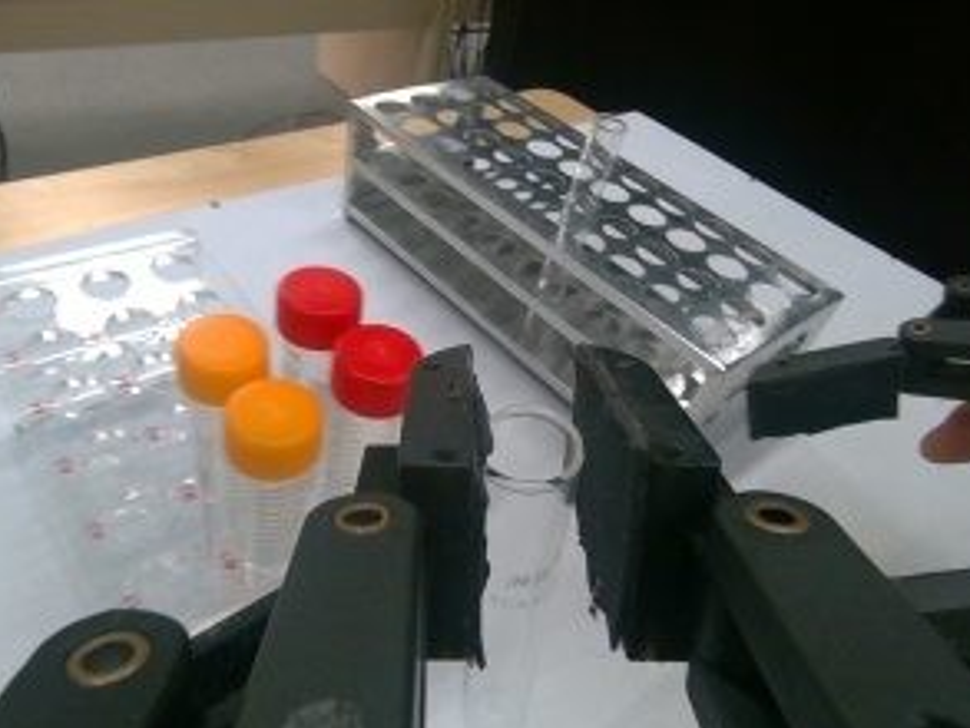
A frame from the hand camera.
Question: Taking the red cap at (x=375, y=355) as the fixed target, in which direction, right or left, must the perforated metal rack at (x=657, y=286) travel within the frame?
A) left
B) right
Answer: A

Question: Compared with the perforated metal rack at (x=657, y=286), is the orange-capped graduated tube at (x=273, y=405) on the right or the left in the picture?
A) left
B) right
Answer: A

Question: Would getting the orange-capped graduated tube to the perforated metal rack at (x=657, y=286) involve moving it closer to the camera or farther from the camera?
A) closer
B) farther
Answer: B

Question: Which way, up or down in the image, would the orange-capped graduated tube have to slide to end up at the perforated metal rack at (x=657, y=286)?
A) up
B) down
Answer: A

Question: is the orange-capped graduated tube less than 3 cm across
A) Yes
B) No
Answer: A

